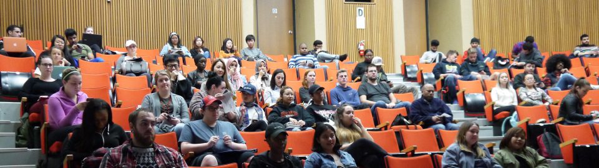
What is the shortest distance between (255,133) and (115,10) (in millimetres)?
6967

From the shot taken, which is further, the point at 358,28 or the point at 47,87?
the point at 358,28

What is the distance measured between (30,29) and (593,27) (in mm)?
10586

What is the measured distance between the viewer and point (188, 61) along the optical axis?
382 inches

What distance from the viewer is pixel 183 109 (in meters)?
5.86

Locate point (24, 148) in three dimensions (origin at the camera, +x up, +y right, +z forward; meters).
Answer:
(-0.48, -2.04, 5.18)

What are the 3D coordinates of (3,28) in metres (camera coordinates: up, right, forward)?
(0.86, -4.58, 10.81)

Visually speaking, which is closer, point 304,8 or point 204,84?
point 204,84

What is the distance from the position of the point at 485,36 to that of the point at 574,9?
208 centimetres

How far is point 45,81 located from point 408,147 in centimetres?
315

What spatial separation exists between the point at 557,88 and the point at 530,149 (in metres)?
3.29

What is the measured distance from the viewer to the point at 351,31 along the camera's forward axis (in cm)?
1292

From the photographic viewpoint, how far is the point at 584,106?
24.6 feet

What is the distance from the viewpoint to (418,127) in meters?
6.61

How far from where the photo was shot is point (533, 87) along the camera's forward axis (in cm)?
846

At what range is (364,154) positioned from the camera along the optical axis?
528 centimetres

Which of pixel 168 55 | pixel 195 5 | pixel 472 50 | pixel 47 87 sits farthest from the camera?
pixel 195 5

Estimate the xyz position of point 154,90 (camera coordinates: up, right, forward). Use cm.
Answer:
(-7, -145, 698)

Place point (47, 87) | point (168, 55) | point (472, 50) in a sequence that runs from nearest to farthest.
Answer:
point (47, 87) < point (168, 55) < point (472, 50)

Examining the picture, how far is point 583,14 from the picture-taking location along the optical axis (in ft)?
46.2

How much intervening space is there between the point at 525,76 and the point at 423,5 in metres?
5.79

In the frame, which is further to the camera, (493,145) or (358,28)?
(358,28)

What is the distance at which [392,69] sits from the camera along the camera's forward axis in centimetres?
1309
